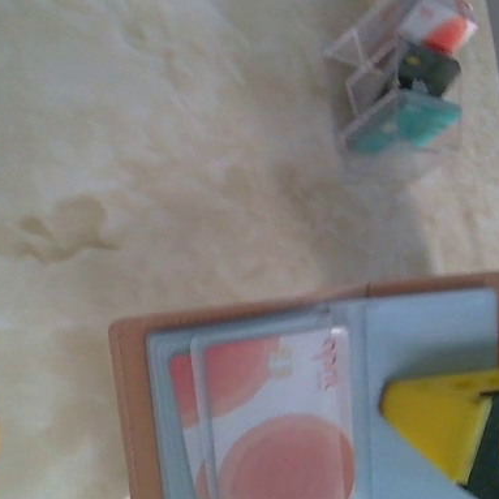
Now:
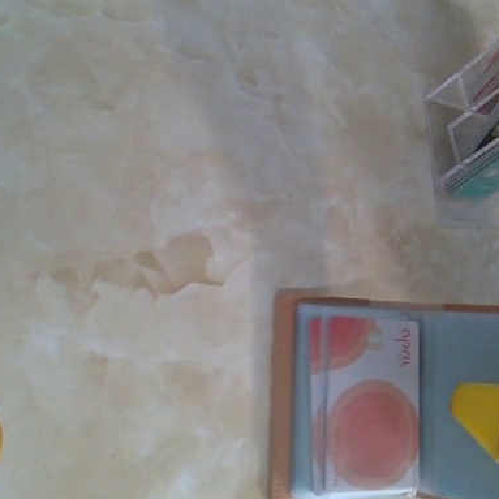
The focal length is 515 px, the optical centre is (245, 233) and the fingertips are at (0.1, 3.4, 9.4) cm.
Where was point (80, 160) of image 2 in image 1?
out of view
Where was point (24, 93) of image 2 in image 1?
out of view
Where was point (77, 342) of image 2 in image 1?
out of view
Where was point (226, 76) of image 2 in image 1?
[110, 30]
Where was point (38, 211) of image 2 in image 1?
out of view
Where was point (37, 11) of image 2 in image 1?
out of view
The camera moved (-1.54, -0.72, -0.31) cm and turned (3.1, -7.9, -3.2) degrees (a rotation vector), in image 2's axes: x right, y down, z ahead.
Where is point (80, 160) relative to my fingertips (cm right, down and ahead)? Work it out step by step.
In image 1: out of view, so can't triangulate
Depth by eye ≈ 21.4 cm
Right of the camera = (x - centre x) × depth / focal length = (80 - 245) × 21.4 / 515 = -6.9 cm
Down from the camera = (y - centre y) × depth / focal length = (160 - 233) × 21.4 / 515 = -3.0 cm
From the fingertips = (right, down, depth) - fingertips = (-6.9, -3.0, 21.4) - (0.1, 3.4, 9.4) = (-7.0, -6.4, 12.0) cm
Between the fingers? no
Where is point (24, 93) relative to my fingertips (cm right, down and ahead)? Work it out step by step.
In image 1: out of view, so can't triangulate
Depth by eye ≈ 20.4 cm
Right of the camera ≈ -8.9 cm
Down from the camera ≈ -5.6 cm
From the fingertips = (right, down, depth) - fingertips = (-8.9, -5.6, 20.4) - (0.1, 3.4, 9.4) = (-9.0, -9.0, 11.0) cm
Between the fingers? no
